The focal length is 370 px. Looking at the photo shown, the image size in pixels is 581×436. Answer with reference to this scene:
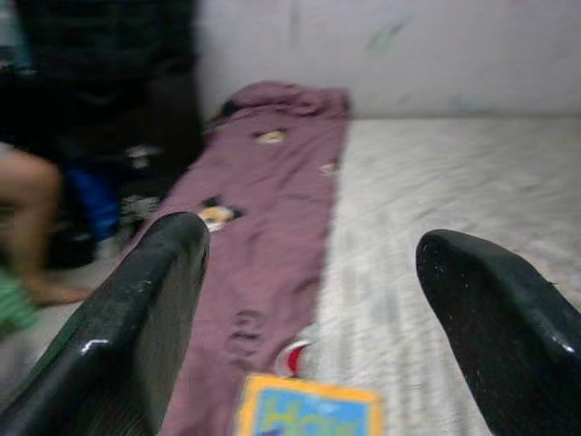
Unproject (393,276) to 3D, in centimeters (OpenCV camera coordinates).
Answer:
(17.8, 10.4, 64.6)

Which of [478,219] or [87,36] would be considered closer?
[478,219]

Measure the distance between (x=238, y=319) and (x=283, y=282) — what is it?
0.10 metres

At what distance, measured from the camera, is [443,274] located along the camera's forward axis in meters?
0.09

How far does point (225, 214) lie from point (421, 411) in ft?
1.81

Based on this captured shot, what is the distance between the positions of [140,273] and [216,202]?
0.83 metres

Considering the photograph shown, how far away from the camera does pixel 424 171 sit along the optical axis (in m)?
0.99

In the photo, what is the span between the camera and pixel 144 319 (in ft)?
0.20

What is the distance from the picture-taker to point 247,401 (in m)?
0.44

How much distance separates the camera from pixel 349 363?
504 millimetres

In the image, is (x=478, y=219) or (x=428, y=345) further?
(x=478, y=219)

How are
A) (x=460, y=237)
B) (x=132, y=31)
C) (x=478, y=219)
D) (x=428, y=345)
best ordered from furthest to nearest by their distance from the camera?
(x=132, y=31), (x=478, y=219), (x=428, y=345), (x=460, y=237)

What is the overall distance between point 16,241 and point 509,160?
137.8 centimetres

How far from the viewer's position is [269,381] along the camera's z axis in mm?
463

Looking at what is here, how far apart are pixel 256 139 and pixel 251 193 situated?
35.6cm

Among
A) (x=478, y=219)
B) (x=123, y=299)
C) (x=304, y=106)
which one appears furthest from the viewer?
(x=304, y=106)

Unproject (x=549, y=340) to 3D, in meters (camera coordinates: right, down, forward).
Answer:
(0.041, 0.019, 0.058)

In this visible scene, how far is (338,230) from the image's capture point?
778 millimetres

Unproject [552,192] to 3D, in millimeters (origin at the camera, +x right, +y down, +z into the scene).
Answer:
(615, -59, 864)

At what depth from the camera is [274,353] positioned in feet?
1.64

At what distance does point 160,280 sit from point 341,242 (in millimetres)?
688

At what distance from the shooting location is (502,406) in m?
0.07

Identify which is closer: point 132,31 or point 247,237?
point 247,237
